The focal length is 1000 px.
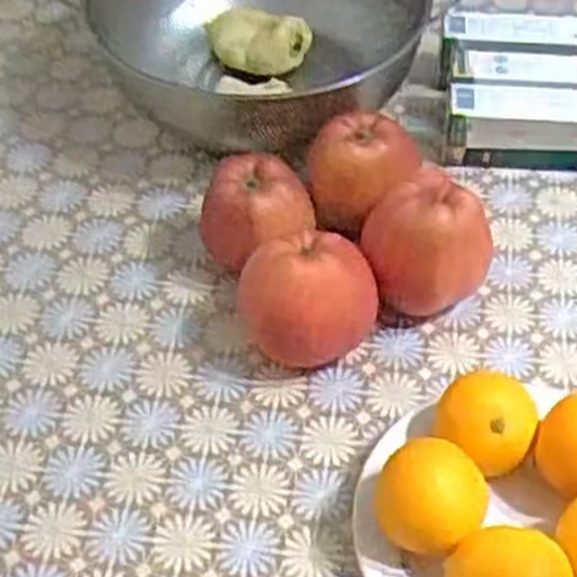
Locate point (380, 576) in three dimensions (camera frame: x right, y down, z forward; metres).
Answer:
(0.053, 0.167, 0.569)

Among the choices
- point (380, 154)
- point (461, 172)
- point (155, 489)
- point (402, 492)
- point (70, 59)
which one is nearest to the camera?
point (402, 492)

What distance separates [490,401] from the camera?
1.938 feet

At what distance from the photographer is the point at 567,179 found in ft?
2.661

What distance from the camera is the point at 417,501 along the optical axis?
0.554m

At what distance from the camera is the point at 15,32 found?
975mm

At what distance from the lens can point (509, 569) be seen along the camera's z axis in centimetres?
51.6

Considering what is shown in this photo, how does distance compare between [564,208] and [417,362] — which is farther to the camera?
[564,208]

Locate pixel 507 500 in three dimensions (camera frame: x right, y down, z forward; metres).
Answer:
(0.137, 0.132, 0.608)

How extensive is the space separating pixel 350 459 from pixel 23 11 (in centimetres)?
59.3

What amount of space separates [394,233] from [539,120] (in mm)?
207

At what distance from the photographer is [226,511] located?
625 mm

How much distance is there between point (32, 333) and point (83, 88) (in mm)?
278

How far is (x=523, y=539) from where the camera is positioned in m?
0.536

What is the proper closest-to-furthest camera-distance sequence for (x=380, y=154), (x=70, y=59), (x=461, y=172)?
(x=380, y=154), (x=461, y=172), (x=70, y=59)

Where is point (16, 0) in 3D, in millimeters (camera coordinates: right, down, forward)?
(-263, -280, 1011)

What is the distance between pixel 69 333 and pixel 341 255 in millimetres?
211

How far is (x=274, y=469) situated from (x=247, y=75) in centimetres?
38.7

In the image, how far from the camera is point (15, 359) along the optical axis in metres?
0.712

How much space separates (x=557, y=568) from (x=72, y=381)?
1.149 feet

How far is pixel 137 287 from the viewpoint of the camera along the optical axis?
751 mm

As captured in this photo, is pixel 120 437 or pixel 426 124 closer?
pixel 120 437

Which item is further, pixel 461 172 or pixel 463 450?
pixel 461 172
